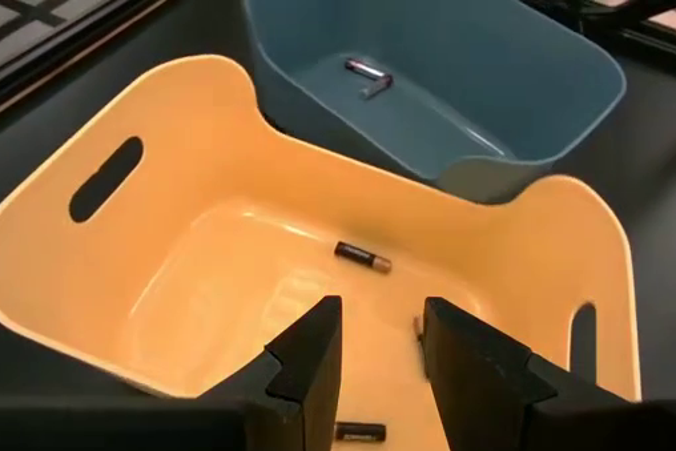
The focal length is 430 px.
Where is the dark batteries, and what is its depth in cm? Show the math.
Pixel: (361, 257)
Opposite edges: (336, 246), (390, 268)
Size in the image = sqrt((390 - 336)^2 + (268 - 246)^2) = 58 px
Physical size: about 4.5 cm
Depth = focal length * physical size / size in the image = 430 * 4.5 / 58 = 33.4 cm
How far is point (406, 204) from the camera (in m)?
0.324
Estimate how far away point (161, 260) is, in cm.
31.1
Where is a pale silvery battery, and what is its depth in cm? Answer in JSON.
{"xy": [367, 73], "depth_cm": 46.7}
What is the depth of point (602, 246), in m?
0.244
